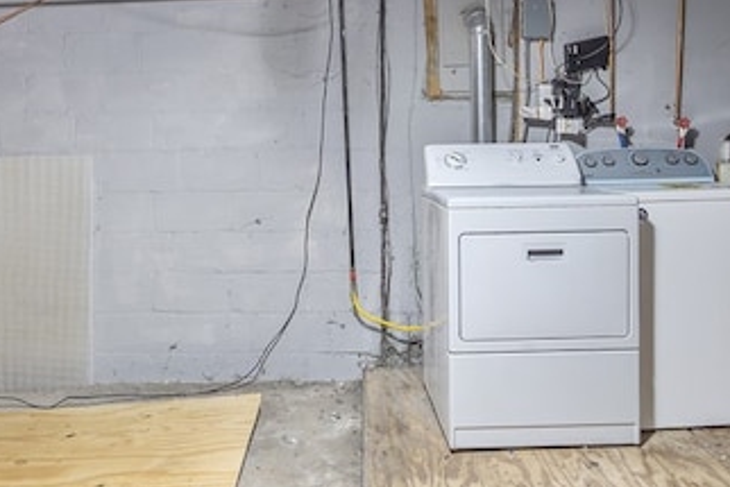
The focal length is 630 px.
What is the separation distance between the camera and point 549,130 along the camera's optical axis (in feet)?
9.94

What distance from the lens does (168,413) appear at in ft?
9.12

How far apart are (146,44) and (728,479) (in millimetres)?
2907

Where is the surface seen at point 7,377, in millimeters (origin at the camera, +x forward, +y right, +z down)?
(3098, -1710, 617)

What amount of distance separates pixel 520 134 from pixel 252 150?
1.30m

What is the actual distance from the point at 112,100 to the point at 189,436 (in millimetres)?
1598

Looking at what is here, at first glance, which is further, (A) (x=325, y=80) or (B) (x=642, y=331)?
(A) (x=325, y=80)

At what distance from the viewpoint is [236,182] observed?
3.06m

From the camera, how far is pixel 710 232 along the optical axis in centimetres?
232

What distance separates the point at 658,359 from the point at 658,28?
1.60 metres

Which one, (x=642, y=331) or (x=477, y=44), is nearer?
(x=642, y=331)

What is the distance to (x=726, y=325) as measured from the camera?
2.38 m

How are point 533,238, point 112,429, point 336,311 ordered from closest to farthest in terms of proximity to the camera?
1. point 533,238
2. point 112,429
3. point 336,311

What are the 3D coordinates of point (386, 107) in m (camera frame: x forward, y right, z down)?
(2.99, 0.10, -0.67)

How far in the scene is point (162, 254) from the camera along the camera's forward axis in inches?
122

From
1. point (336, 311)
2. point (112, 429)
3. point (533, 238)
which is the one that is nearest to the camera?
point (533, 238)

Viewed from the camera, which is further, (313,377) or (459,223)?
(313,377)

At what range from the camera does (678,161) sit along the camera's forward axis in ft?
9.09

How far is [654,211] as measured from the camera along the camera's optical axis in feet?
7.55

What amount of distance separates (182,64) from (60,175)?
803 mm

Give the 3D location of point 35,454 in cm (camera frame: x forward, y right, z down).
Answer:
(245, -123, 76)

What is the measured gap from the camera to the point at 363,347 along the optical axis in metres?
3.17

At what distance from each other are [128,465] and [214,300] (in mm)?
935
